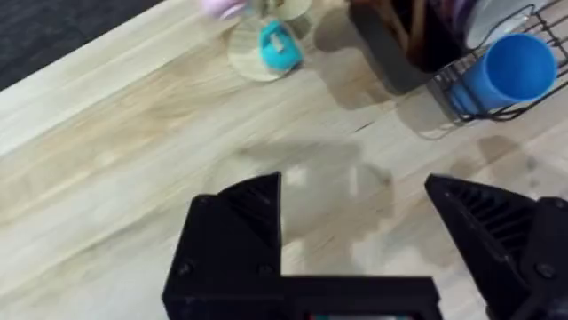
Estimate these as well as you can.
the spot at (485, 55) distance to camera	13.7 inches
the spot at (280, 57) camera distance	15.7 inches
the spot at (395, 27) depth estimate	14.0 inches
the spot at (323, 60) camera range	18.9 inches
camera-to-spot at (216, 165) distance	18.4 inches
